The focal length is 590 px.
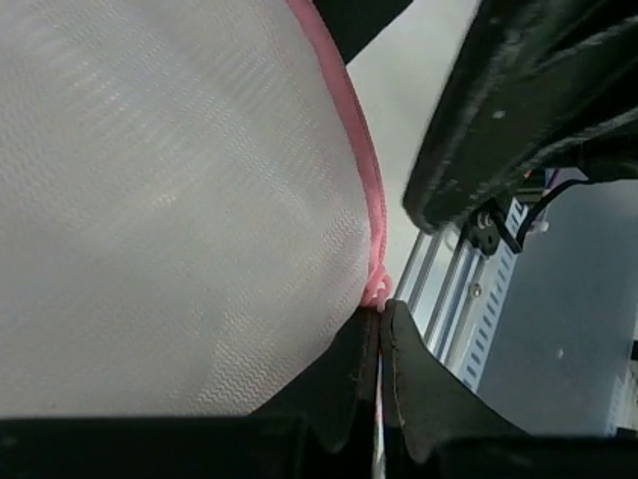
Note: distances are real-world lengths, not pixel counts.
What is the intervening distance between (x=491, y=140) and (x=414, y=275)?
0.28 m

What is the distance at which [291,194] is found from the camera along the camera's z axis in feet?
0.99

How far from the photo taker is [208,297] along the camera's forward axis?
10.68 inches

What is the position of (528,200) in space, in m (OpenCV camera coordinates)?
(0.178, -0.033, 0.489)

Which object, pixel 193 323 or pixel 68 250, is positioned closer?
pixel 68 250

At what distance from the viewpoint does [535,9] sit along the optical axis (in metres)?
0.09

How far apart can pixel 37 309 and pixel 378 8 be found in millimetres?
165

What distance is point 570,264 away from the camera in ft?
1.96

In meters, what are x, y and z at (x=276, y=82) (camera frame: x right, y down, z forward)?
(-0.020, -0.076, 0.291)

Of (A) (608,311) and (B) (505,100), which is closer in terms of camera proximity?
(B) (505,100)

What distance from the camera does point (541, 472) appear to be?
0.102 feet

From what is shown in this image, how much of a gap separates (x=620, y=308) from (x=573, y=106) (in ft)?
2.37

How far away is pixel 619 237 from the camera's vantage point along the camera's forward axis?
2.404 ft

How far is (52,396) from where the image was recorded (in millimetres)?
224

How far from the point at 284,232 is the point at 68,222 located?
10.3cm

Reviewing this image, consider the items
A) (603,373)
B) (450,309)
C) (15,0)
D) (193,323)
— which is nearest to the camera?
(15,0)

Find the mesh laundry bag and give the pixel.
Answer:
[111,149]

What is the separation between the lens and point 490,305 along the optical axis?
1.525ft
